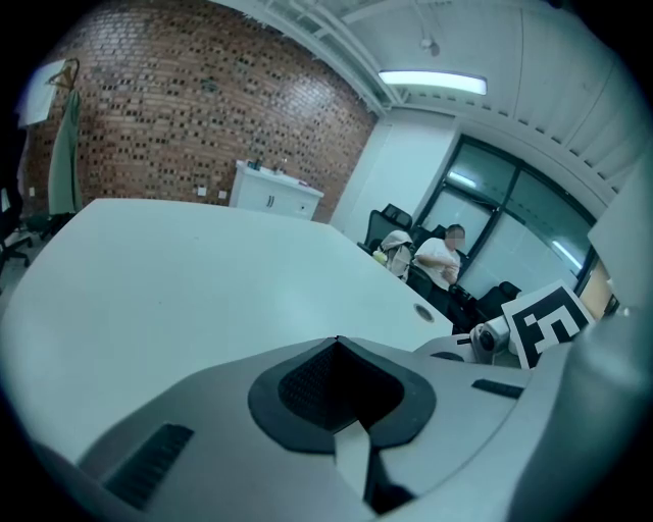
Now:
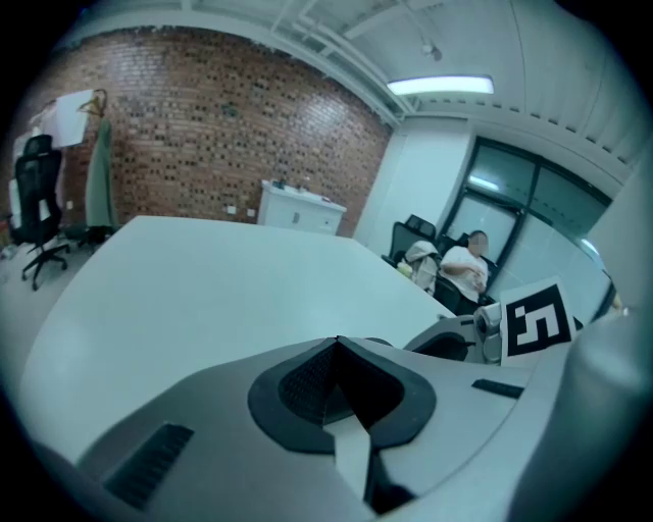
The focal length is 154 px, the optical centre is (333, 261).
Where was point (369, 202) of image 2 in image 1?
[348, 189]
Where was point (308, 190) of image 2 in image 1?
[285, 172]
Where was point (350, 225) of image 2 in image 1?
[327, 211]
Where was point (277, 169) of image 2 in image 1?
[253, 149]
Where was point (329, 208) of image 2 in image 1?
[305, 192]
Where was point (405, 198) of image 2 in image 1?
[384, 187]
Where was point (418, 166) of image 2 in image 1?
[400, 157]
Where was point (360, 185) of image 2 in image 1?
[340, 170]
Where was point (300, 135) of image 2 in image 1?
[281, 115]
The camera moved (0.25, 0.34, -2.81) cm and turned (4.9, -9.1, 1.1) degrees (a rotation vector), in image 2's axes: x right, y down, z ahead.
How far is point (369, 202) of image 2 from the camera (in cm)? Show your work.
Same point in image 1: (348, 189)
Lens distortion: small
With the camera's turn undone = (348, 189) rotated by (-4.9, 9.1, -1.1) degrees = (371, 202)
Disparity in x = 371 - 369 = 2 px, too small to triangulate
Estimated depth ~ 264.4 cm
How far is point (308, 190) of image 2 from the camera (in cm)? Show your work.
Same point in image 1: (285, 172)
Lens distortion: too large to triangulate
Estimated depth ~ 204.4 cm
